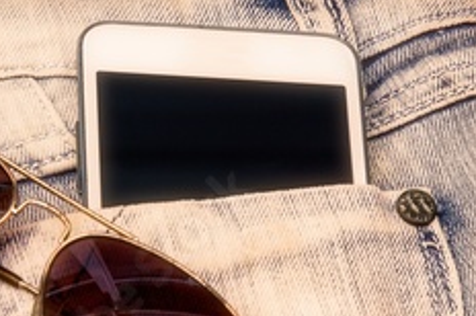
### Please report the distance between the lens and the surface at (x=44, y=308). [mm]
approx. 353mm

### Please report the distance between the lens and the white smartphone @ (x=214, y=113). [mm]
approx. 376mm

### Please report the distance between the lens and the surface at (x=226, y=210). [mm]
approx. 362mm

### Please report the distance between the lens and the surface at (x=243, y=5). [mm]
approx. 399mm

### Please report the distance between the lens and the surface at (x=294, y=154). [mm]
approx. 376mm

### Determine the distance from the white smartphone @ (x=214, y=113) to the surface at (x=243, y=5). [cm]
approx. 4.1cm

